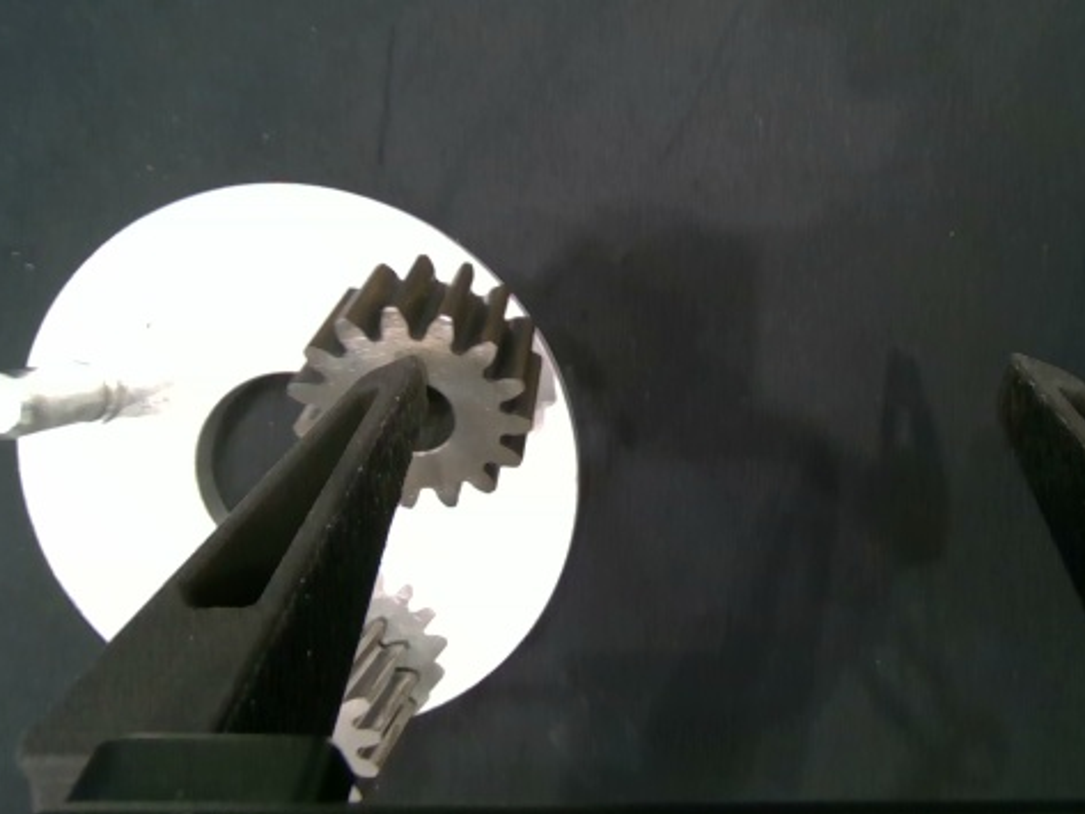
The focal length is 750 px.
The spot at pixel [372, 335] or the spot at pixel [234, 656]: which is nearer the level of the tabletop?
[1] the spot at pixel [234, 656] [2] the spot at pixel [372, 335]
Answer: 2
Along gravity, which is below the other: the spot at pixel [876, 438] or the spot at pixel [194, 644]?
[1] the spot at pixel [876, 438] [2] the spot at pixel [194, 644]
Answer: 1
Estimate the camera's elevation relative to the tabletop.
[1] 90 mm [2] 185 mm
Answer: 2
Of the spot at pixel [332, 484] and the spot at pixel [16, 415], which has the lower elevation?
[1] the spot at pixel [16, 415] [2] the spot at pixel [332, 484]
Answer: 1
